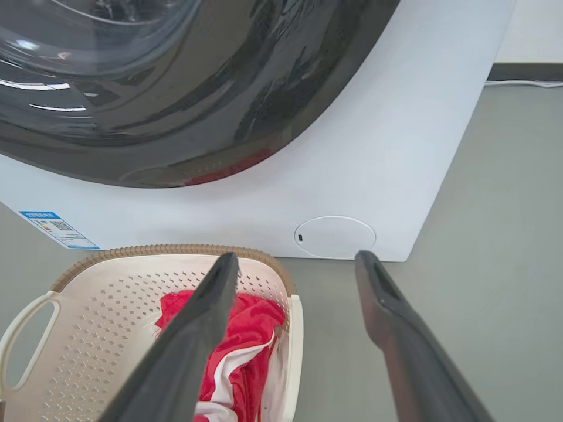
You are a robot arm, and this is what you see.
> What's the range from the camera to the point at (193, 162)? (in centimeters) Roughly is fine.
24 centimeters
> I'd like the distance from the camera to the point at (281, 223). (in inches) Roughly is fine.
14 inches
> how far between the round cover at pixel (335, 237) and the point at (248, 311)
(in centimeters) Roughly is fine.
14 centimeters
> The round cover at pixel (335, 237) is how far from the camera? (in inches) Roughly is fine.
15 inches
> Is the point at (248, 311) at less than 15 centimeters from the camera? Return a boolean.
false
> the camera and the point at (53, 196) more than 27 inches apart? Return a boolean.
false
